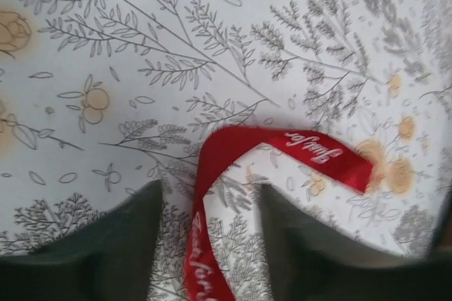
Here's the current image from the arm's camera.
Operator: Out of reach or not: with a 20 cm straight-line reach from the fingertips, is the red ribbon located at (x=312, y=147) out of reach? Write 1 for yes and 0 for no.
Robot: 0
Operator: Would a rightward motion of the gripper carry it toward the wrapping paper located at (x=74, y=67)? Write 1 for yes and 0 for no.
Robot: 0
Operator: Moving 2 cm along the pointing direction, do the gripper's fingertips overshoot the wrapping paper located at (x=74, y=67)? Write 1 for yes and 0 for no.
Robot: 0
